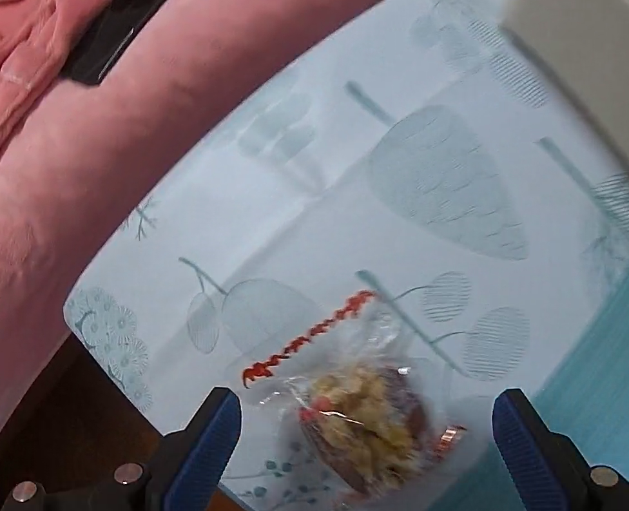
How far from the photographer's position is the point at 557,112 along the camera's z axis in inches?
7.16

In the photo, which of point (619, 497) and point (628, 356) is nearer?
point (619, 497)

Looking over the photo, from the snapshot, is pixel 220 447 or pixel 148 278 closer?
pixel 220 447

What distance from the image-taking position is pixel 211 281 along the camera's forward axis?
17.3 centimetres

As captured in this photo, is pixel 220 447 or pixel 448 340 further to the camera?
pixel 448 340

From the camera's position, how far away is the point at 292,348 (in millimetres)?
167

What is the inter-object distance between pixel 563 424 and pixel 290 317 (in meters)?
0.146

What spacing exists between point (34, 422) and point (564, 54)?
119.3 centimetres

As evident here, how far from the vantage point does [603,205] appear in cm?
17.3

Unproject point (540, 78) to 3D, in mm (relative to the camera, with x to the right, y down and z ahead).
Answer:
(125, -105, 185)

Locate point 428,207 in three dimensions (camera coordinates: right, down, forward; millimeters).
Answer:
(51, -23, 175)

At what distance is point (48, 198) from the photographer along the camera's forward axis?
0.338m

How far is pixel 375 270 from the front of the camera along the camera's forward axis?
0.171 metres

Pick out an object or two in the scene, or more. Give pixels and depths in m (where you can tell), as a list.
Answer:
- tablecloth [301, 190]: 0.178 m
- small clear snack packet [365, 422]

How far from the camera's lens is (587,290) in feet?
0.548

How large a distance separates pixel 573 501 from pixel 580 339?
13.6 centimetres

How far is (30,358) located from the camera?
0.437 m

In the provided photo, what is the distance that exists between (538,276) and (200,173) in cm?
16.8
